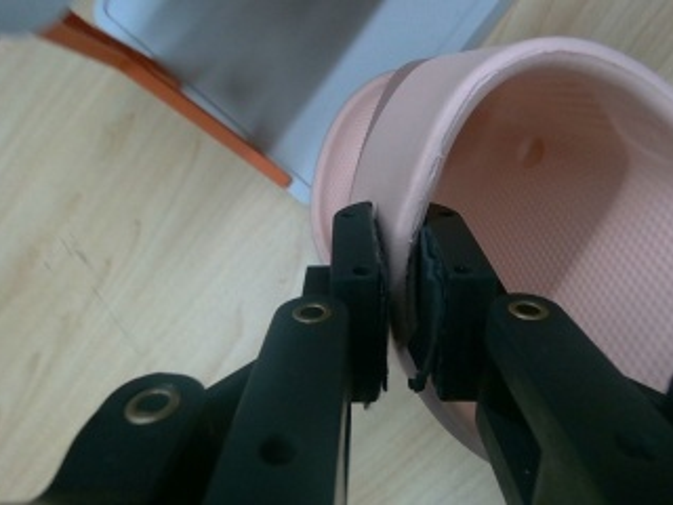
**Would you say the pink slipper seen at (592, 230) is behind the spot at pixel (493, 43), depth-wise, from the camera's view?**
No.

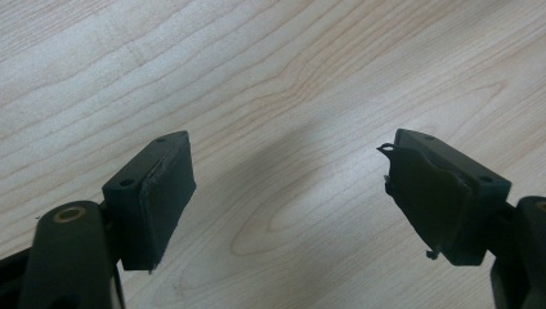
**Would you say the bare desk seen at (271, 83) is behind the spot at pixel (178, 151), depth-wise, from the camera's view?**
Yes.

